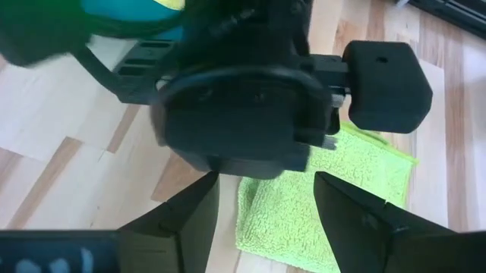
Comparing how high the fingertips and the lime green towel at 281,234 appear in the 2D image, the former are higher.
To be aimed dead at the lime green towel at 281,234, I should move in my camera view down.
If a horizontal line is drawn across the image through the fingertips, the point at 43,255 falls below it.
